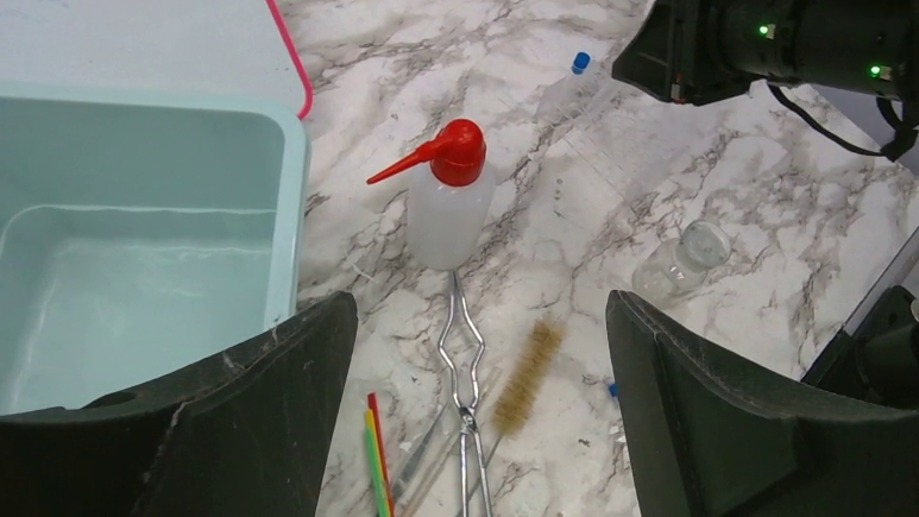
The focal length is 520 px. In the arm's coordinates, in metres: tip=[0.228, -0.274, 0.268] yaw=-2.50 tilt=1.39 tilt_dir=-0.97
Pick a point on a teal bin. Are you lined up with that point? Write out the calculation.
Teal bin: at (152, 181)
Where the gripper would land, going straight down: (424, 434)
Error right in the picture ≈ -0.189 m
Error up in the picture ≈ 0.136 m
Picture right, in the arm's axes = (cos(yaw), sin(yaw)) = (cos(-2.50), sin(-2.50)) = (-0.801, -0.598)
Picture up, in the arm's axes = (-sin(yaw), cos(yaw)) = (0.598, -0.801)
Move = error right · picture right + error up · picture up = -0.189 · (-0.801, -0.598) + 0.136 · (0.598, -0.801) = (0.233, 0.004) m
Target = tip + move = (0.228, -0.274) + (0.233, 0.004) = (0.461, -0.270) m
Length of the move = √(0.233² + 0.004²) = 0.233 m
Lined up (within 0.02 m)? 0.233 ≥ 0.02, so no
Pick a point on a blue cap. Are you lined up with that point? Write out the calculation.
Blue cap: at (583, 58)
Where the gripper would land, going straight down: (424, 434)
Error right in the picture ≈ 0.107 m
Error up in the picture ≈ 0.294 m
Picture right, in the arm's axes = (cos(yaw), sin(yaw)) = (cos(-2.50), sin(-2.50)) = (-0.801, -0.598)
Picture up, in the arm's axes = (-sin(yaw), cos(yaw)) = (0.598, -0.801)
Move = error right · picture right + error up · picture up = 0.107 · (-0.801, -0.598) + 0.294 · (0.598, -0.801) = (0.090, -0.299) m
Target = tip + move = (0.228, -0.274) + (0.090, -0.299) = (0.318, -0.573) m
Length of the move = √(0.090² + (-0.299)²) = 0.312 m
Lined up (within 0.02 m)? 0.312 ≥ 0.02, so no
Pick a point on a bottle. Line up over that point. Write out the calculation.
Bottle: at (669, 273)
Where the gripper would land, going straight down: (424, 434)
Error right in the picture ≈ 0.177 m
Error up in the picture ≈ 0.113 m
Picture right, in the arm's axes = (cos(yaw), sin(yaw)) = (cos(-2.50), sin(-2.50)) = (-0.801, -0.598)
Picture up, in the arm's axes = (-sin(yaw), cos(yaw)) = (0.598, -0.801)
Move = error right · picture right + error up · picture up = 0.177 · (-0.801, -0.598) + 0.113 · (0.598, -0.801) = (-0.074, -0.196) m
Target = tip + move = (0.228, -0.274) + (-0.074, -0.196) = (0.154, -0.470) m
Length of the move = √((-0.074)² + (-0.196)²) = 0.210 m
Lined up to begin with (within 0.02 m)? 0.210 ≥ 0.02, so no
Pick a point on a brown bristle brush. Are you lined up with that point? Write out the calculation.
Brown bristle brush: at (512, 409)
Where the gripper would land, going straight down: (424, 434)
Error right in the picture ≈ 0.063 m
Error up in the picture ≈ 0.018 m
Picture right, in the arm's axes = (cos(yaw), sin(yaw)) = (cos(-2.50), sin(-2.50)) = (-0.801, -0.598)
Picture up, in the arm's axes = (-sin(yaw), cos(yaw)) = (0.598, -0.801)
Move = error right · picture right + error up · picture up = 0.063 · (-0.801, -0.598) + 0.018 · (0.598, -0.801) = (-0.040, -0.052) m
Target = tip + move = (0.228, -0.274) + (-0.040, -0.052) = (0.188, -0.326) m
Length of the move = √((-0.040)² + (-0.052)²) = 0.066 m
Lined up (within 0.02 m)? 0.066 ≥ 0.02, so no
